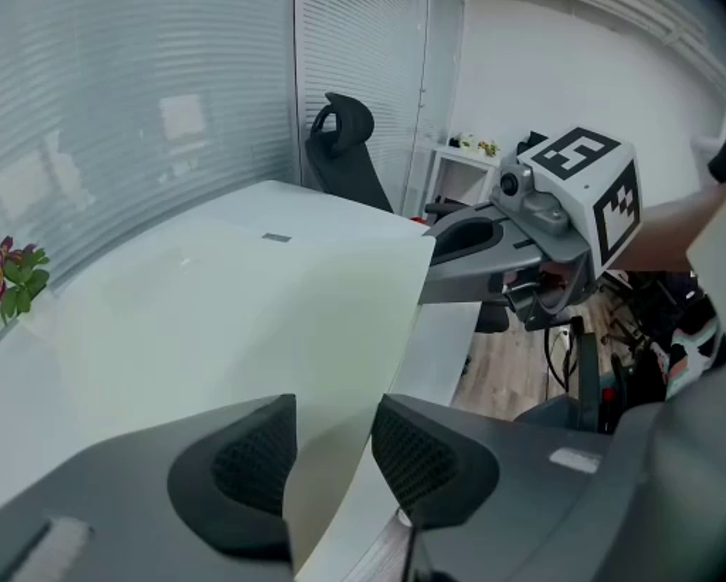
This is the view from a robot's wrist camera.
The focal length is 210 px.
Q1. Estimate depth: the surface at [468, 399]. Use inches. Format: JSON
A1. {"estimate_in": 34.0}

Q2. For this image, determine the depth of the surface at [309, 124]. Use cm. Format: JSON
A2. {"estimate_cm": 57.5}

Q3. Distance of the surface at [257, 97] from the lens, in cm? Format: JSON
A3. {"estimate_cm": 40.1}

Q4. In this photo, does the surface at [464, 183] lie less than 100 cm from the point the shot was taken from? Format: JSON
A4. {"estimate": false}

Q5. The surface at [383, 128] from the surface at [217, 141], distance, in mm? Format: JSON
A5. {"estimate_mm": 815}

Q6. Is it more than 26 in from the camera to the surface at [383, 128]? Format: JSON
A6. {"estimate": true}

